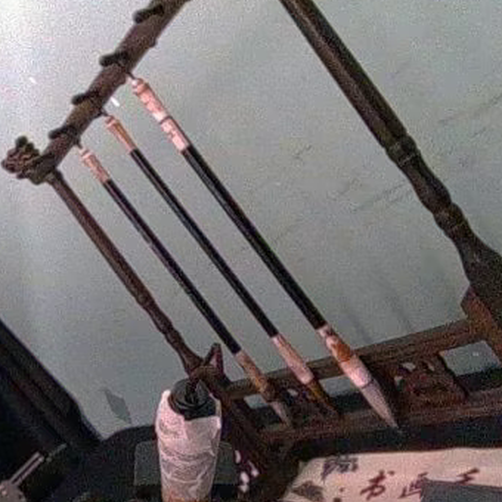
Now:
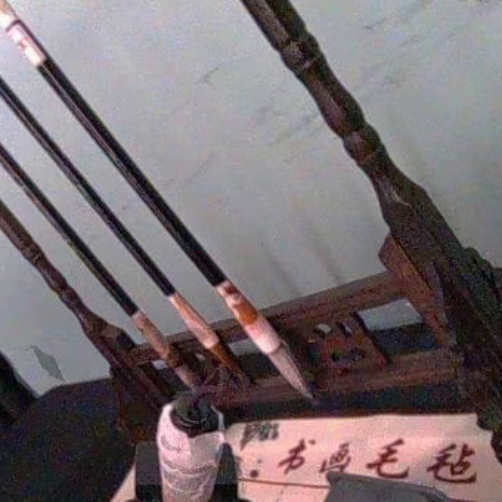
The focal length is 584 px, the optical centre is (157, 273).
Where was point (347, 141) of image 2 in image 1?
[437, 215]
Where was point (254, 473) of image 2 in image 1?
[337, 500]
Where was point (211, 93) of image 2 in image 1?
[303, 169]
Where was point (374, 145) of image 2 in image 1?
[459, 219]
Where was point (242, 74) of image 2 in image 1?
[332, 154]
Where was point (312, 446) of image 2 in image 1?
[391, 476]
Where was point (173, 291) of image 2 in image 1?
[276, 333]
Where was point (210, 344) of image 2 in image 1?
[306, 380]
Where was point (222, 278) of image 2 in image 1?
[323, 322]
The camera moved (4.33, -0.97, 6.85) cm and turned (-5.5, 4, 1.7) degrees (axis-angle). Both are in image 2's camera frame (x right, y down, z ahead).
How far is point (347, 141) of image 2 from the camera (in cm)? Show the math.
In image 1: (437, 215)
Lens distortion: small
With the camera's turn undone = (437, 215) rotated by (5.5, -4, -1.7) degrees = (389, 153)
Shift in x = 389 - 347 = 42 px
Pixels from centre = 389 - 157 = 232 px
Depth = (focal length * move right - pixels from centre * move ahead) / shift = (584 * 4.33 - 232 * 6.85) / 42 = (2528.72 - 1589.2) / 42 = 939.52 / 42 = 22.4 cm
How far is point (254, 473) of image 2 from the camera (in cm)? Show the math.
In image 1: (337, 500)
Lens distortion: small
With the camera's turn undone = (337, 500) rotated by (5.5, -4, -1.7) degrees = (294, 430)
Shift in y = 430 - 473 = -43 px
Pixels from centre = 430 - 273 = 157 px
Depth = (focal length * move down - pixels from centre * move ahead) / shift = (584 * (-0.97) - 157 * 6.85) / (-43) = (-566.48 - 1075.45) / (-43) = -1641.93 / (-43) = 38.2 cm
